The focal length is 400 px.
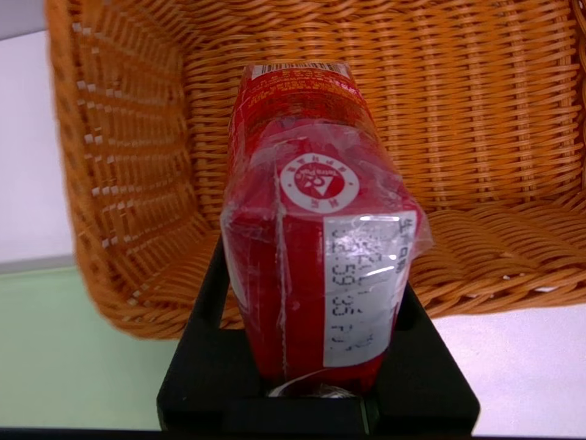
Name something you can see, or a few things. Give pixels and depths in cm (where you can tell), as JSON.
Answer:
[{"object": "carton", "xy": [311, 214]}, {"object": "basket", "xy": [128, 184], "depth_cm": 20.3}]

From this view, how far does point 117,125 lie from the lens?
20.0 centimetres

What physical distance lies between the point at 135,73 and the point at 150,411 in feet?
0.73

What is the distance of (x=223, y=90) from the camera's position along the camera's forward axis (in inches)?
9.90

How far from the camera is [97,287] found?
17.8cm

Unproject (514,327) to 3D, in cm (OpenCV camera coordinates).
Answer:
(13.3, 6.5, 24.8)

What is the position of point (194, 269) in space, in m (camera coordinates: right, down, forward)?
(-0.053, 0.026, 0.207)

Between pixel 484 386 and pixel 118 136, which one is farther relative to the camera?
pixel 484 386

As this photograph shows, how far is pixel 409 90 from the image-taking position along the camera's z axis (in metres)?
0.24

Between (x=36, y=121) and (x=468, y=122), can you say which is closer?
(x=468, y=122)

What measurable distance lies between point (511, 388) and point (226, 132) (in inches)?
9.24

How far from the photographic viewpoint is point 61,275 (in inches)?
10.65

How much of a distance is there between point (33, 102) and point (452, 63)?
0.28 meters

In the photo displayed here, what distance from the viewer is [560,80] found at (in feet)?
0.77

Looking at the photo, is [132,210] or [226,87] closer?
[132,210]

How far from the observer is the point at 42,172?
0.27 metres

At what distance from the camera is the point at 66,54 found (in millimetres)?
174

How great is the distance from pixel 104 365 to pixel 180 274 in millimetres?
125
